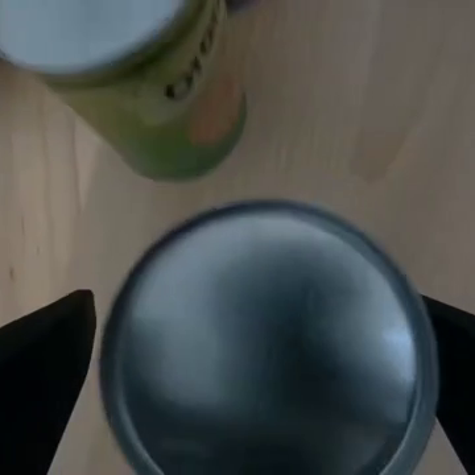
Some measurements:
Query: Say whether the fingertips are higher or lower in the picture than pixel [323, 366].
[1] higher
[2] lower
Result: [1] higher
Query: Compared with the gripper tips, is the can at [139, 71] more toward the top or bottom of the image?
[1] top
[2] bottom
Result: [1] top
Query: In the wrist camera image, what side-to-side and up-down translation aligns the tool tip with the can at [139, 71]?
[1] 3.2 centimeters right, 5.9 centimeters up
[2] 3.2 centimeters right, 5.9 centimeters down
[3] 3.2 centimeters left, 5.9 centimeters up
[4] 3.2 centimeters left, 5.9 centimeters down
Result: [3] 3.2 centimeters left, 5.9 centimeters up
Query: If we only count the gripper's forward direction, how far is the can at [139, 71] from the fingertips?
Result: 2.6 centimeters
